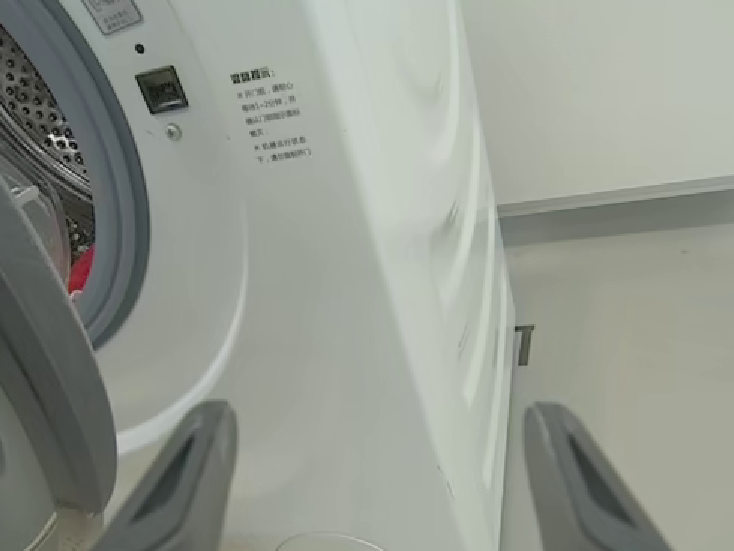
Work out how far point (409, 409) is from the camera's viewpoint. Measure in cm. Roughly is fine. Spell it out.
forty-seven centimetres

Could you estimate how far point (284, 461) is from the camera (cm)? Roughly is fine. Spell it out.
fifty-two centimetres

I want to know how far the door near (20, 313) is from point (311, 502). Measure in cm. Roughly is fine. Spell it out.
thirty-three centimetres

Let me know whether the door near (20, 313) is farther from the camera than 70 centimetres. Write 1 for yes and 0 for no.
0

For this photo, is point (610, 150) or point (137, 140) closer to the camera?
point (137, 140)

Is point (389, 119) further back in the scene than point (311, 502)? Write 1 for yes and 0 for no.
0

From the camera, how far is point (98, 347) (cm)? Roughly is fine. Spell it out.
fifty-one centimetres

